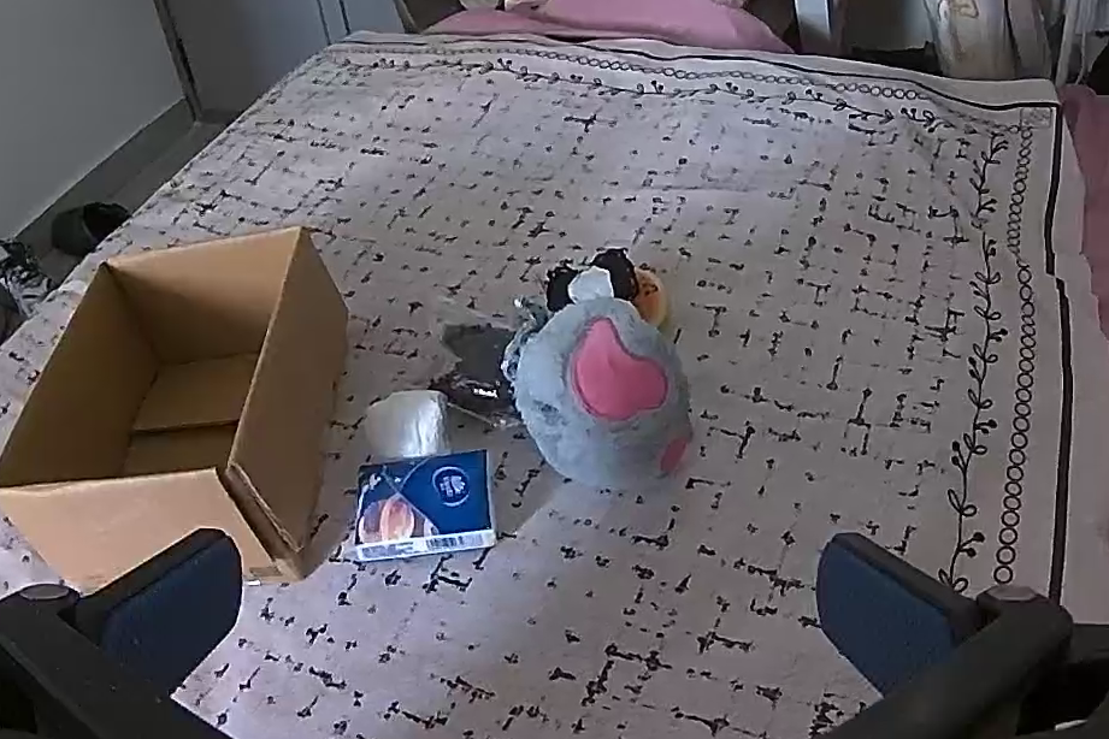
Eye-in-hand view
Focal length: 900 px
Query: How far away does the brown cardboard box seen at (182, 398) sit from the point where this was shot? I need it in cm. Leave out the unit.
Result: 57.7
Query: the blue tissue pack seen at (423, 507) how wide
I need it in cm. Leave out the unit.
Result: 7.2
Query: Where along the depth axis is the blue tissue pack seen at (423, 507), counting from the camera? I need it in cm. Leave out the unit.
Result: 45.2
